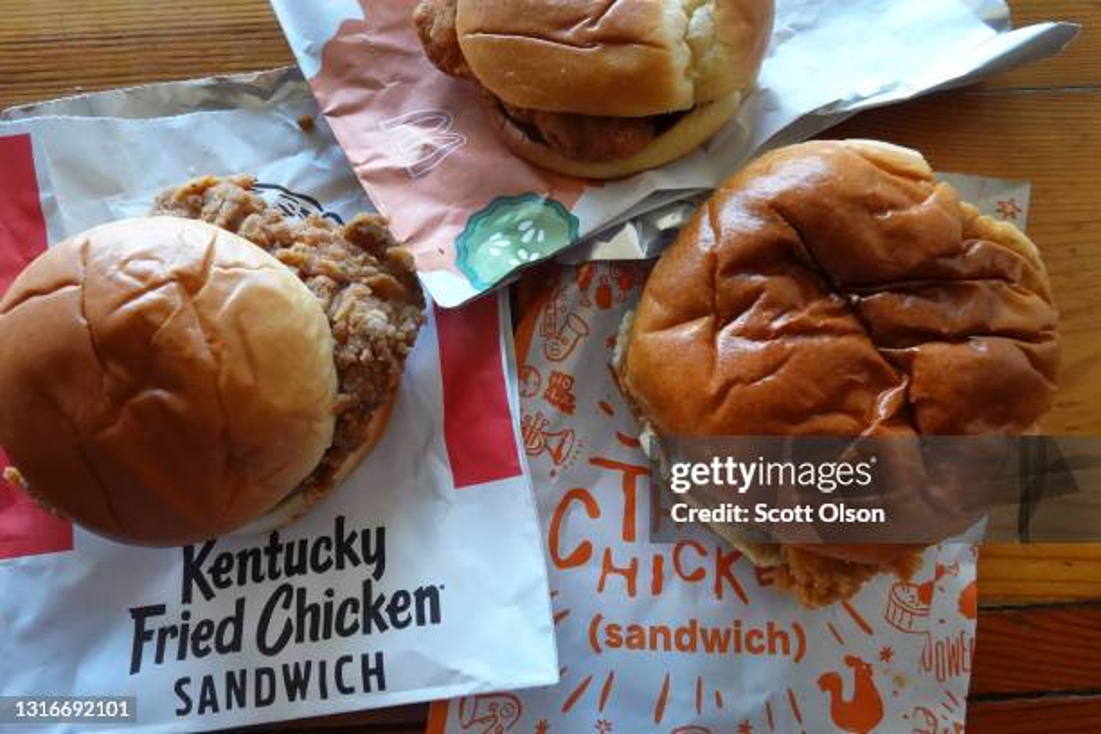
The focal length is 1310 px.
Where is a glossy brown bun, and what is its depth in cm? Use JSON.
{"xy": [844, 317], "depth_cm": 35.4}
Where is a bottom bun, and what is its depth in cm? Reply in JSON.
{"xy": [635, 162], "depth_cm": 39.4}
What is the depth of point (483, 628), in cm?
37.2
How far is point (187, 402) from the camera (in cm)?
32.7
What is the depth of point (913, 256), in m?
0.351
